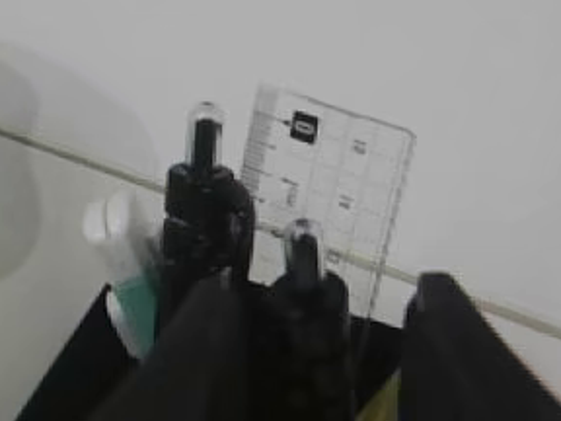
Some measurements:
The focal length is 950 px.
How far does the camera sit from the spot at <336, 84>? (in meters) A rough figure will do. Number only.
0.37
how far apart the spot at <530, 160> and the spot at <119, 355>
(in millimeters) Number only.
201
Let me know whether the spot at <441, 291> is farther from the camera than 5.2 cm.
yep
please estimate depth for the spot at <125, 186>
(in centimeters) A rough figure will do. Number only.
34
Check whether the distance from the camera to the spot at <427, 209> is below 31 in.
yep
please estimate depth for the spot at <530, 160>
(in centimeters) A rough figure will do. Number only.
34
